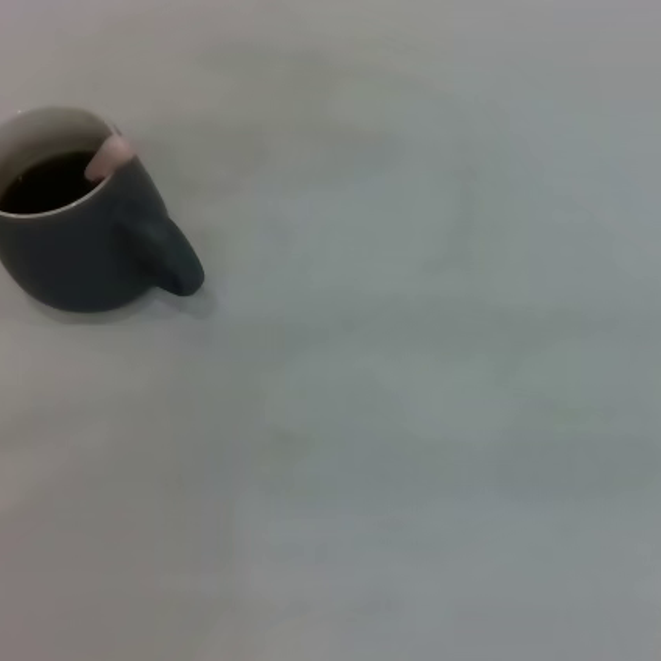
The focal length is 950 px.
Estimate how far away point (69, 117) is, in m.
0.535
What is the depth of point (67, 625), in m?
0.475
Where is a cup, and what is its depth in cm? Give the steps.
Location: (72, 251)
Opposite edges: (4, 264), (150, 177)
Size in pixels = sqrt((150 - 4)^2 + (264 - 177)^2) = 170 px
Real size: about 9.5 cm
Depth = focal length * real size / size in pixels = 950 * 9.5 / 170 = 53.1 cm
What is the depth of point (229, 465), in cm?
52.0
